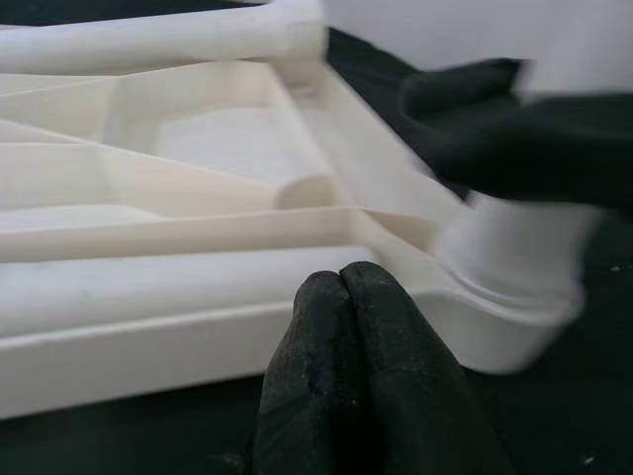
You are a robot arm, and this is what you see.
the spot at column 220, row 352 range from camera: 13.9 centimetres
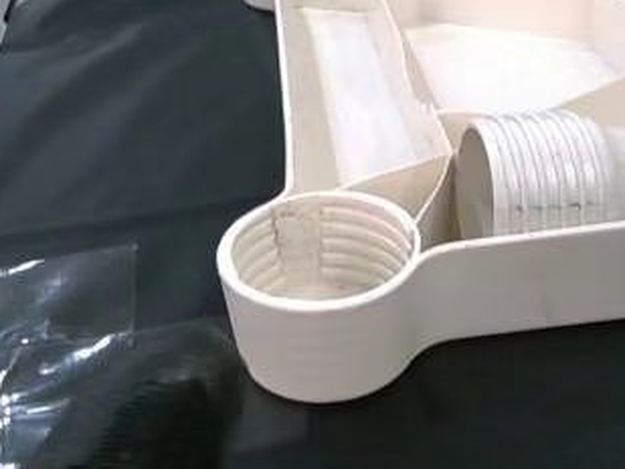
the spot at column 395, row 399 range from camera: 23.3 centimetres
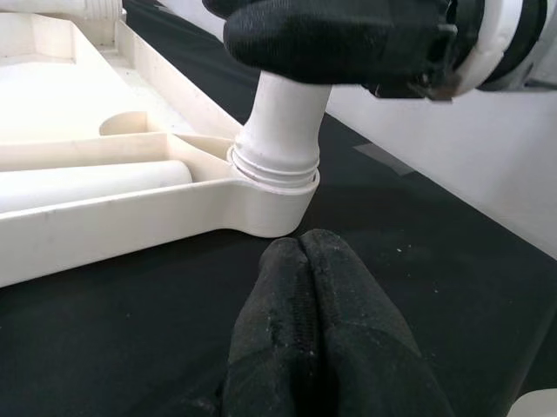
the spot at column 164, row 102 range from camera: 31.6 centimetres
